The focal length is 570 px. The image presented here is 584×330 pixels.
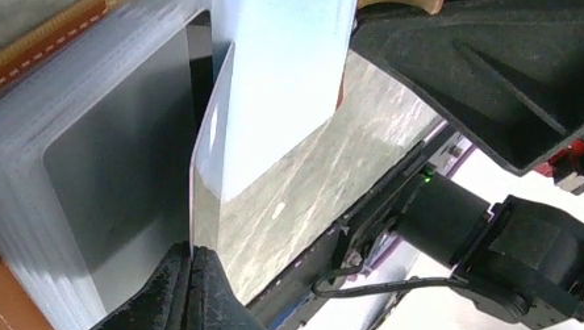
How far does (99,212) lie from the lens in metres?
0.12

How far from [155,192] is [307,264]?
10.18 inches

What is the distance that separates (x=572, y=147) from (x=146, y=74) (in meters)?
0.16

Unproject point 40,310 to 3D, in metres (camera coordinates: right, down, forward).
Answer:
(-0.064, 0.037, 0.136)

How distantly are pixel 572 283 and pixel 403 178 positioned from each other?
136 millimetres

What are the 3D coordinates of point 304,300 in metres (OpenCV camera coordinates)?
(0.008, 0.100, 0.420)

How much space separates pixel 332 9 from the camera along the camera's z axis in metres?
0.18

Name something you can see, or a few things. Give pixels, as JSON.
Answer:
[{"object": "card", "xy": [205, 168]}]

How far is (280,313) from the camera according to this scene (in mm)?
400

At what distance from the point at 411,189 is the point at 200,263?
0.36 meters

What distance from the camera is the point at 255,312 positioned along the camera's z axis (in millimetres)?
350

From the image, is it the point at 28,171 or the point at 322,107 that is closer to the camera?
the point at 28,171

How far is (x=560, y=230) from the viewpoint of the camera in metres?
0.42

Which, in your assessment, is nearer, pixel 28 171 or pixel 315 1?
pixel 28 171

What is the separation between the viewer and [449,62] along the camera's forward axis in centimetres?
20.6

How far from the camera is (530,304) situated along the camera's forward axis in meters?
0.42

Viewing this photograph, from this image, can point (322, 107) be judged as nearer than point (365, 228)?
Yes

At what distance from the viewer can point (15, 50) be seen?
106 mm
